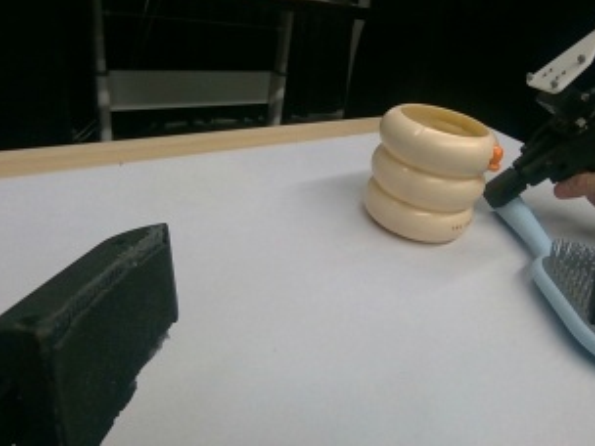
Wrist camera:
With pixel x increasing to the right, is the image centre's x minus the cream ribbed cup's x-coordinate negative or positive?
negative

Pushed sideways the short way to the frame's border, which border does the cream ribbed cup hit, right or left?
right

